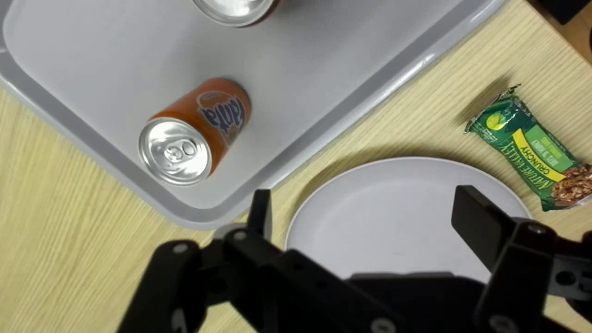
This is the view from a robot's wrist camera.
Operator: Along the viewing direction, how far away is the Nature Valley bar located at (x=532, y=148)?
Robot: ~28.3 centimeters.
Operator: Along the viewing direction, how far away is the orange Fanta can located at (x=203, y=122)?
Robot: ~23.5 centimeters.
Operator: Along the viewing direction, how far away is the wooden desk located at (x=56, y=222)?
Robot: ~43.5 centimeters.
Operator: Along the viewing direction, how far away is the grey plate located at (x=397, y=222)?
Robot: ~36.2 centimeters.
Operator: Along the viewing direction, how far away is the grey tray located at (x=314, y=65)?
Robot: ~29.7 centimeters.
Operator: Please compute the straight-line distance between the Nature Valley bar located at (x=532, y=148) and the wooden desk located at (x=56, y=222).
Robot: ~53.8 centimeters.
